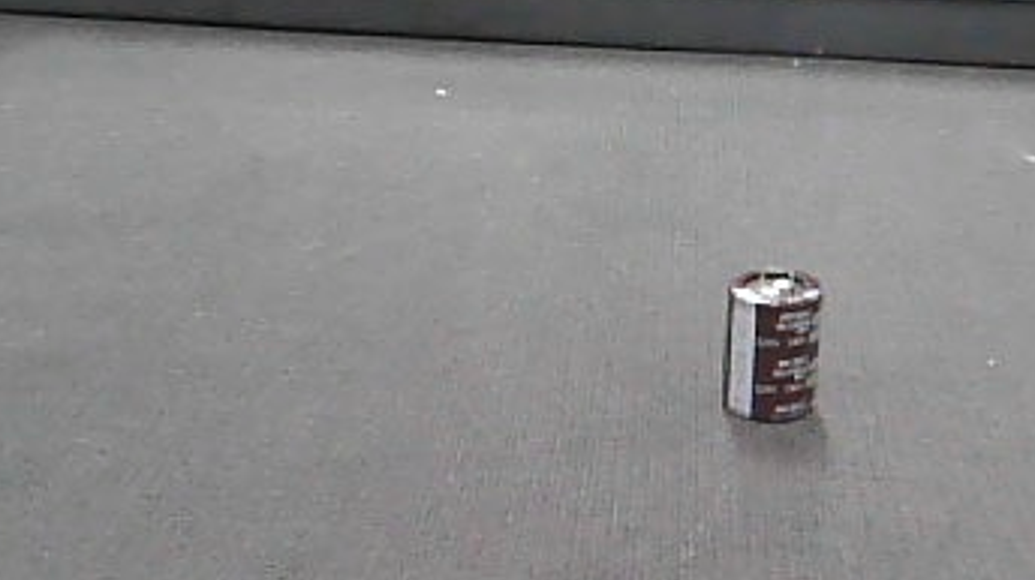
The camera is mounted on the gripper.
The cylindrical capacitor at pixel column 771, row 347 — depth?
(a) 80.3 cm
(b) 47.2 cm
(b)
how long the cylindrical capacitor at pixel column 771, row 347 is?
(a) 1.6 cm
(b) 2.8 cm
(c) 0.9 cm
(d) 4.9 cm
(d)
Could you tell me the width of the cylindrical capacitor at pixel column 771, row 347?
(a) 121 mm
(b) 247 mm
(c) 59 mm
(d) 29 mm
(d)
